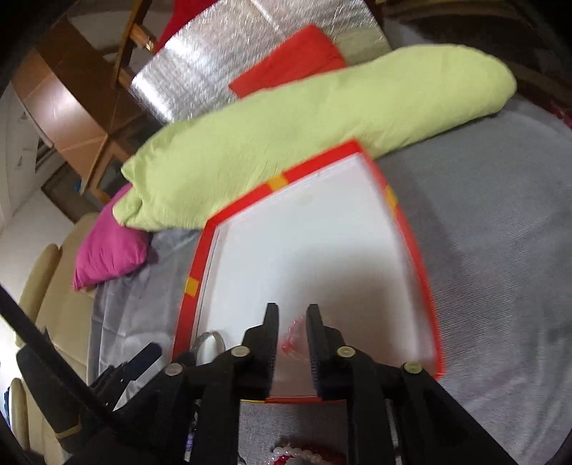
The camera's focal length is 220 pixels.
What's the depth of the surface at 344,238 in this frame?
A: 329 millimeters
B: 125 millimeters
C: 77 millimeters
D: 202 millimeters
D
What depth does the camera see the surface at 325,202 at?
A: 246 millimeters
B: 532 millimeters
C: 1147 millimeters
A
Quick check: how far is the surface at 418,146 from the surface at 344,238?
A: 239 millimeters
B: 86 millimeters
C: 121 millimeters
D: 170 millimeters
D
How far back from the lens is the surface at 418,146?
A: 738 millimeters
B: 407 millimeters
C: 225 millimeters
C
